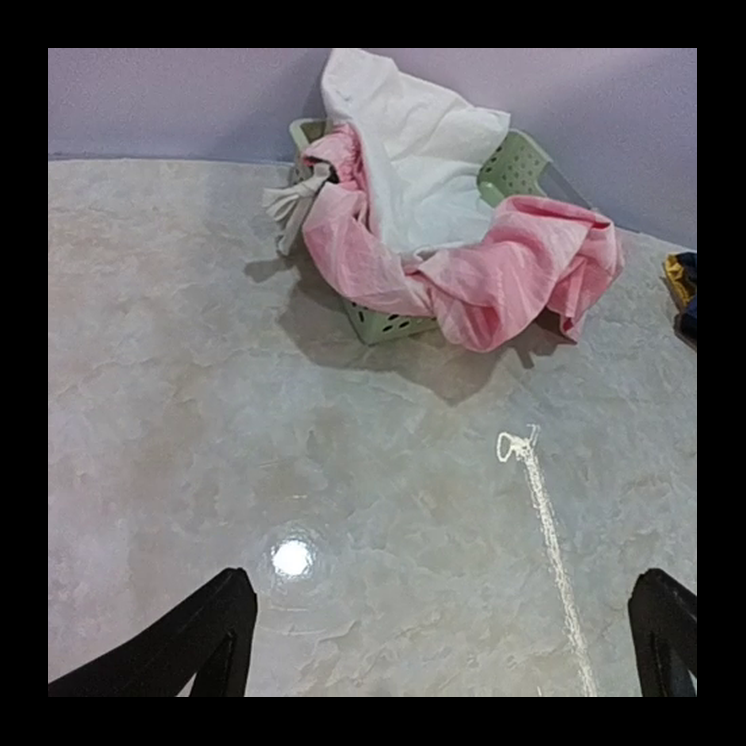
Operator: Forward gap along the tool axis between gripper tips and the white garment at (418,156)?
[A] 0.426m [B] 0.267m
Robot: [A]
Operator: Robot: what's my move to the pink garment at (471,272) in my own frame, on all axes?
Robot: Right: 0.019m / up: 0.019m / forward: 0.228m
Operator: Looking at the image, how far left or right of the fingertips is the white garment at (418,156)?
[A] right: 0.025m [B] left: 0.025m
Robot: [B]
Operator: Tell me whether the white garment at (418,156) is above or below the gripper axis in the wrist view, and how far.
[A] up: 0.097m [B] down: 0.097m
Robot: [A]
